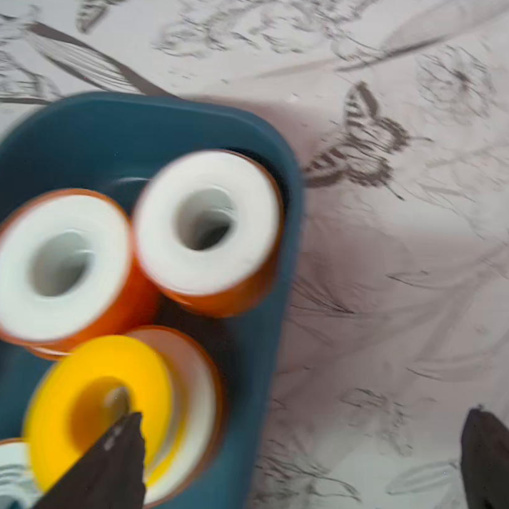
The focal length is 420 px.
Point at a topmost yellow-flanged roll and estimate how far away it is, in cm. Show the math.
Location: (111, 380)
Opposite edges: (24, 424), (173, 392)
Apparent size = √((173 - 24)² + (424 - 392)²) = 152 px
Physical size ≈ 6.3 cm
Depth = focal length × physical size / apparent size = 420 × 6.3 / 152 = 17.4 cm
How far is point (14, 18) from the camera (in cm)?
35.7
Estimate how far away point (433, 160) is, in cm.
27.2
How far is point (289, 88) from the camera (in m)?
0.305
